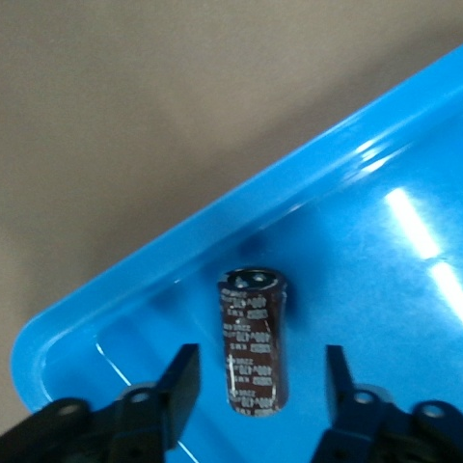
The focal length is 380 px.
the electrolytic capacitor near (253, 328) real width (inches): 1
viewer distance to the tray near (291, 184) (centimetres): 13
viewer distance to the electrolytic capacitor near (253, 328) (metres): 0.15
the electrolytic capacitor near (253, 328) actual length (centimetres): 7
